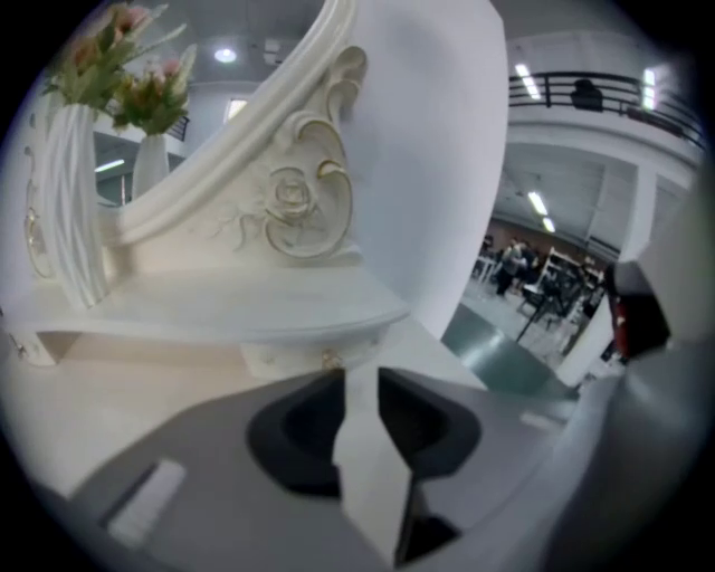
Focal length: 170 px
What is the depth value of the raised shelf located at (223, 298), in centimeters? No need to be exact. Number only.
14
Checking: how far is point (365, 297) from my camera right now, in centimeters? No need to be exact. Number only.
20
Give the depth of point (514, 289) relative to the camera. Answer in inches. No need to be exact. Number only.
126
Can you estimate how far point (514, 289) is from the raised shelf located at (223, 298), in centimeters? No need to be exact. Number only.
496
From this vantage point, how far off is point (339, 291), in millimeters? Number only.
197
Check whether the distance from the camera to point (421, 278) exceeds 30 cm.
yes
